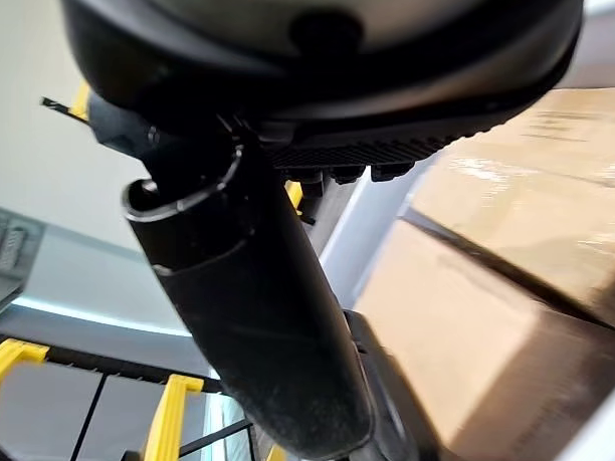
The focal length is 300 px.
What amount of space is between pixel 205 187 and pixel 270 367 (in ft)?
0.15

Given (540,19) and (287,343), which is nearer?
(540,19)

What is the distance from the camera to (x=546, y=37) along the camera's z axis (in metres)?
0.05

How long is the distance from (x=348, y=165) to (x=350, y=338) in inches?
2.01

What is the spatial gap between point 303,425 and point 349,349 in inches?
0.96

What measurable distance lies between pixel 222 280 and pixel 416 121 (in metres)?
0.05

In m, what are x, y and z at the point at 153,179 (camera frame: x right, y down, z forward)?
(-0.031, -0.010, 0.062)

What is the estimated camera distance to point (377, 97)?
0.06 m

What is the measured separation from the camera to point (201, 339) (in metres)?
0.07

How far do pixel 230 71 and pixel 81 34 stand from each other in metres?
0.02

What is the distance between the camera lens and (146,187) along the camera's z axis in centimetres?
6.3

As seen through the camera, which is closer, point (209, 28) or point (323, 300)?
point (209, 28)

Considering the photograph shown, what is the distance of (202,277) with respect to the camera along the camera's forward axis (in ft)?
0.21

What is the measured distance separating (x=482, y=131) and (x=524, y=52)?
20 millimetres

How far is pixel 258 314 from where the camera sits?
0.223 ft

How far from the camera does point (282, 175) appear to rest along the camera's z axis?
0.338 feet

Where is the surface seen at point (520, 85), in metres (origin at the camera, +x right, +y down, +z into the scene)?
(0.040, -0.027, 0.056)

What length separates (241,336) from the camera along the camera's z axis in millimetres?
70

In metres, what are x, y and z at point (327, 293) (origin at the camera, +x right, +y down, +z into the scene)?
(0.005, 0.017, 0.078)

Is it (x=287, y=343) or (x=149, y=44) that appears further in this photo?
(x=287, y=343)

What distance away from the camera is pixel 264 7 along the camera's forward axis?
0.153ft
